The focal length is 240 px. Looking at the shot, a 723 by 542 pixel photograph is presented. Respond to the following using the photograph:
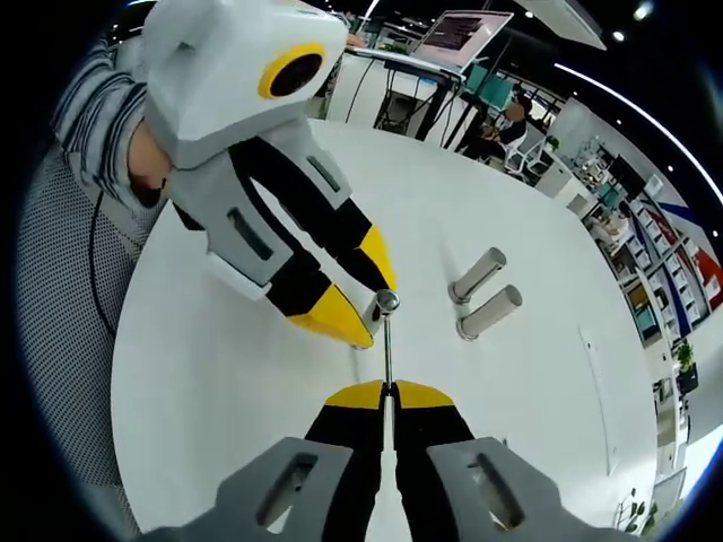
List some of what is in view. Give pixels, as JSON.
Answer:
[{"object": "cotter pin", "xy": [386, 350]}]

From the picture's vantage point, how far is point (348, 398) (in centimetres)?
8.7

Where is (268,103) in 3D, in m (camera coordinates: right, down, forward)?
(-0.040, -0.065, 0.065)

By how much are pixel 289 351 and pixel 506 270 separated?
0.27 meters

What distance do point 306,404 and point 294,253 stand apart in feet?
0.32

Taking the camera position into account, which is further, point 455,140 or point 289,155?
point 455,140

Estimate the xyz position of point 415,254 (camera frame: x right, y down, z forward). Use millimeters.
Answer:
(40, -22, 240)

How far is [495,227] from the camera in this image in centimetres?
33.5

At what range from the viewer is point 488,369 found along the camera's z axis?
19.0 cm

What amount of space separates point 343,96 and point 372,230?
1.87 metres

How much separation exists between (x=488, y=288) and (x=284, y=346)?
0.713 ft

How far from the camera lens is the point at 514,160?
6.351 ft

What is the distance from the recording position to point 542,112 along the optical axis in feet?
10.88

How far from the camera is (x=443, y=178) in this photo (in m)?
0.37

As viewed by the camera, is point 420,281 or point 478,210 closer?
point 420,281

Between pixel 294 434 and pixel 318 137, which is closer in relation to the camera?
pixel 294 434

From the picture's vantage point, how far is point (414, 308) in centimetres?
20.3

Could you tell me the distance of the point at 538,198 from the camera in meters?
0.55
